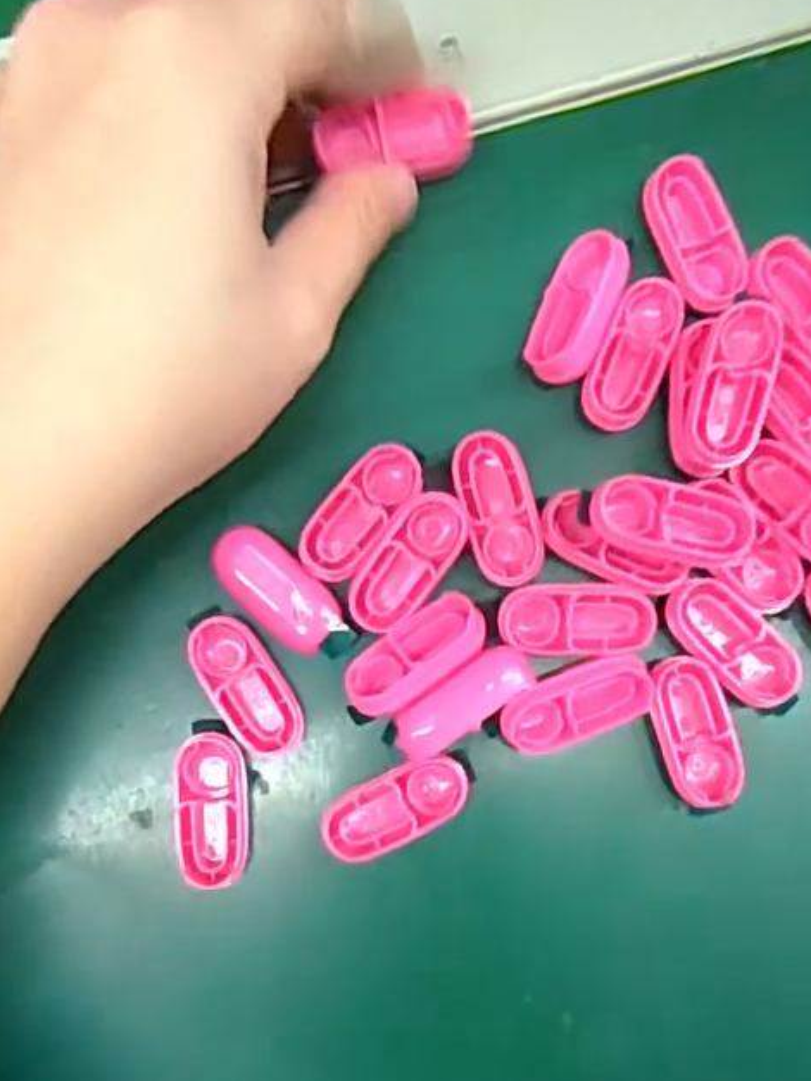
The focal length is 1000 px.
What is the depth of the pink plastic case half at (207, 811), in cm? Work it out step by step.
Endpoints: (212, 731), (212, 891)
Physical span ~ 3.6 cm
Span in pixels = 891 - 731 = 160 px
Depth = focal length * physical span / span in pixels = 1000 * 3.6 / 160 = 22.5 cm
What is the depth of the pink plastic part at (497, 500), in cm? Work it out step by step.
Endpoints: (477, 431), (520, 586)
Physical span ~ 3.6 cm
Span in pixels = sqrt((520 - 477)**2 + (586 - 431)**2) = 161 px
Depth = focal length * physical span / span in pixels = 1000 * 3.6 / 161 = 22.4 cm
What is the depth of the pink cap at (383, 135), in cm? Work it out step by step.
Endpoints: (314, 159), (473, 123)
Physical span ~ 3.5 cm
Span in pixels = sqrt((473 - 314)**2 + (159 - 123)**2) = 163 px
Depth = focal length * physical span / span in pixels = 1000 * 3.5 / 163 = 21.5 cm
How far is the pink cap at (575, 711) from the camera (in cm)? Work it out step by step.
Endpoints: (500, 736), (649, 674)
Physical span ~ 3.6 cm
Span in pixels = sqrt((649 - 500)**2 + (736 - 674)**2) = 161 px
Depth = focal length * physical span / span in pixels = 1000 * 3.6 / 161 = 22.4 cm
